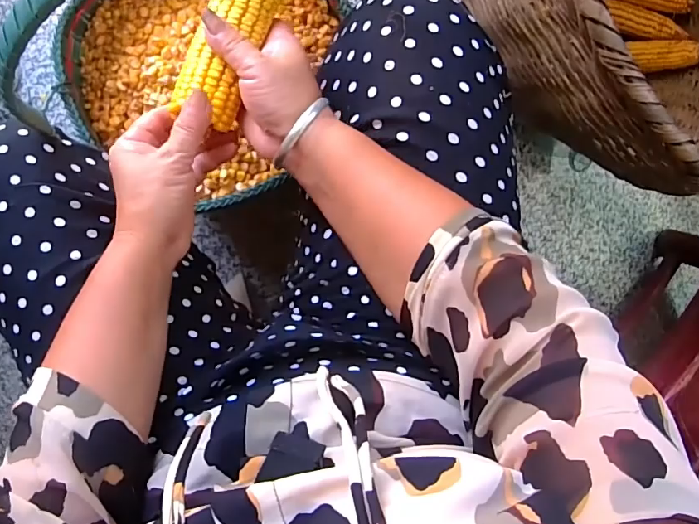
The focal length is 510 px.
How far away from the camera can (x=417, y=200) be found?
30.3cm

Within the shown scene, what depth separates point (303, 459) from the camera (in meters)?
0.284

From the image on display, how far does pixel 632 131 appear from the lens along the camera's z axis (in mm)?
389

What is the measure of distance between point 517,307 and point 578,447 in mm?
89

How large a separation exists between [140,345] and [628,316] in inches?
34.06

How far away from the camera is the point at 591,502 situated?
17.8 cm

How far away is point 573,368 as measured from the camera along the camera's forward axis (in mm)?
241

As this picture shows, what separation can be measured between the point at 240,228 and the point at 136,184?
389 millimetres

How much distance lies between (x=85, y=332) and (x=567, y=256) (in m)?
0.769

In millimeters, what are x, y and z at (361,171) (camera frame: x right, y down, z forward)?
(8, -55, 310)

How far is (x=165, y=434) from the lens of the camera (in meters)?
0.321

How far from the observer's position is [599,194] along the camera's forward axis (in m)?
0.817

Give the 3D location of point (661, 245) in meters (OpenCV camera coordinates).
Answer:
(0.620, -0.022, 0.865)

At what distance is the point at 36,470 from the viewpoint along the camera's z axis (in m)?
0.231

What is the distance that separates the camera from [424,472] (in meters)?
0.202

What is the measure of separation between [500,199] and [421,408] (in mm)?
152

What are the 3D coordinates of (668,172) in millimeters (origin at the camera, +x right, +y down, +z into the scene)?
(303, -75, 404)
